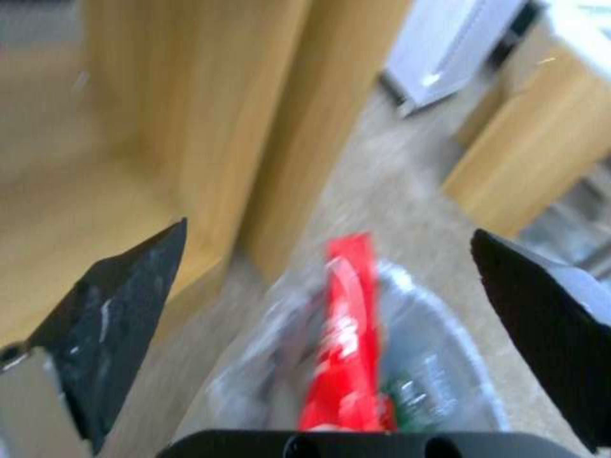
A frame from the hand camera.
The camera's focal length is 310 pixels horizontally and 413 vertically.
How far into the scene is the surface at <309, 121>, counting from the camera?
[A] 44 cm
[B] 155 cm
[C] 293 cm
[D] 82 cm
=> A
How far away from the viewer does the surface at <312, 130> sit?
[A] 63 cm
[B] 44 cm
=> B
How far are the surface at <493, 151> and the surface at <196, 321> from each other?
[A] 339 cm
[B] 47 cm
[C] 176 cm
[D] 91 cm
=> D
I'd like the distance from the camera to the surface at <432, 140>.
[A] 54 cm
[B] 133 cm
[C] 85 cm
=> B
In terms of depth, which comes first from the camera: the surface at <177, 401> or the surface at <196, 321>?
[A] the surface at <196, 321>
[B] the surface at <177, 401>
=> B
